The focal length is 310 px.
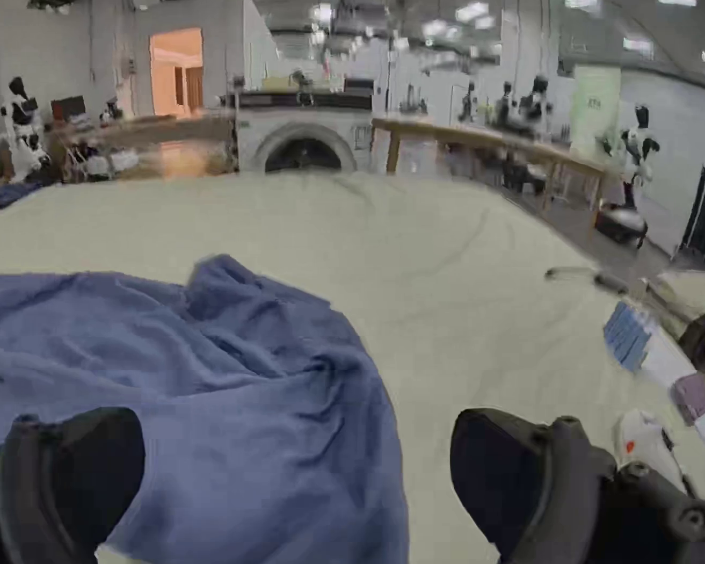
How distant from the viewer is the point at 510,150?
131.2cm

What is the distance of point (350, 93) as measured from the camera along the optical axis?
1.113 m

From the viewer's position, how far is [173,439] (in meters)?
0.172

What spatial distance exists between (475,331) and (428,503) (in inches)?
8.55

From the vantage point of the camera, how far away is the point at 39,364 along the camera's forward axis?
183mm

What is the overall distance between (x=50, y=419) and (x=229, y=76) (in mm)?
6335

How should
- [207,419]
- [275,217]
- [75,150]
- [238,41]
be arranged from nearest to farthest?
[207,419]
[275,217]
[75,150]
[238,41]

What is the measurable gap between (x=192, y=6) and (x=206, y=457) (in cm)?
682.2

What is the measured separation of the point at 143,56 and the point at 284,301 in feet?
22.140

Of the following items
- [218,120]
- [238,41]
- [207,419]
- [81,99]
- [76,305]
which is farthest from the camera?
[238,41]

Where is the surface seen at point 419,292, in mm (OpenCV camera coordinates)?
(91, 14, 408)

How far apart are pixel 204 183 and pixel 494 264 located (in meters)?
0.757

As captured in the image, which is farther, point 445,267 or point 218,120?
point 218,120

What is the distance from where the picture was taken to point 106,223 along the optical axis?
1.619ft

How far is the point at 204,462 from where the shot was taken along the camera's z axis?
0.165 metres

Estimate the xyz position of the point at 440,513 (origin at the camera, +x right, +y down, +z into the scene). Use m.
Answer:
(0.071, 0.166, 0.179)

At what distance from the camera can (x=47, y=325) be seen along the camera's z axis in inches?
8.93

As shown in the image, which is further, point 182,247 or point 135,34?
point 135,34

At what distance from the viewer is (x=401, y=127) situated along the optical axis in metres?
1.194

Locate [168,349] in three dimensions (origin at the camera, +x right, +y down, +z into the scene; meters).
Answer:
(-0.167, 0.066, 0.242)

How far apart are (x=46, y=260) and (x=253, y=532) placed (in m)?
0.555

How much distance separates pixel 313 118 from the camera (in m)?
1.135
